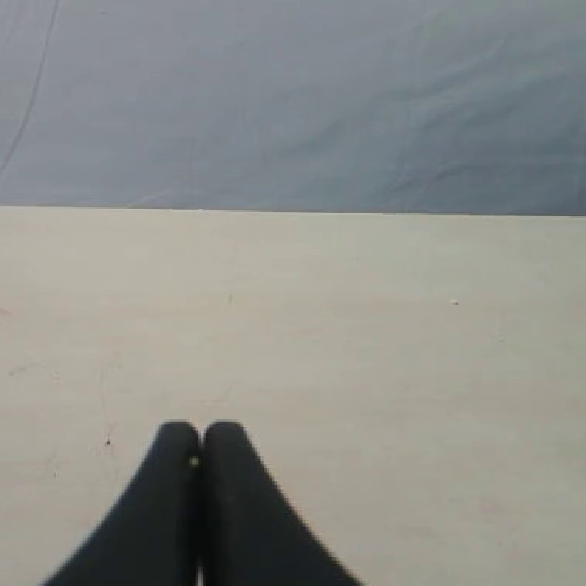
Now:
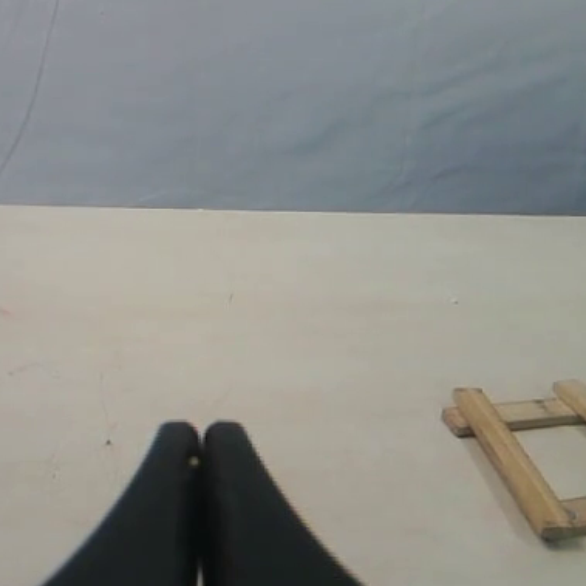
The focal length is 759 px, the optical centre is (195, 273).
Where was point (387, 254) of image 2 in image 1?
[387, 254]
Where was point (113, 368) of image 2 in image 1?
[113, 368]
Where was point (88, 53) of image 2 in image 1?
[88, 52]
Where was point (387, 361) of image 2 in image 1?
[387, 361]
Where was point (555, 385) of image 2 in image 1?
[556, 387]
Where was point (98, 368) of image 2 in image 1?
[98, 368]
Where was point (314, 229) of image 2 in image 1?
[314, 229]
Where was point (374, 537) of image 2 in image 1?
[376, 537]
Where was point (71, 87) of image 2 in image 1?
[71, 87]
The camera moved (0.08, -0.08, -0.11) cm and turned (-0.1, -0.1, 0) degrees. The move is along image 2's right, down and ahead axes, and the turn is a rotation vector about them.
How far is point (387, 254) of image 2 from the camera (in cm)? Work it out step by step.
In image 1: (387, 254)
Lens distortion: small
With the camera's turn undone = (387, 254) rotated by (0.1, 0.1, 0) degrees = (388, 253)
Parallax in x = 388 - 387 = 1 px, too small to triangulate
Depth ≈ 66.7 cm
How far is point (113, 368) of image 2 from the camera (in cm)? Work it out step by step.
In image 1: (113, 368)
Lens distortion: small
With the camera's turn undone = (113, 368) rotated by (0.1, 0.1, 0) degrees = (114, 367)
Parallax in x = 114 - 113 = 1 px, too small to triangulate
Depth ≈ 47.7 cm
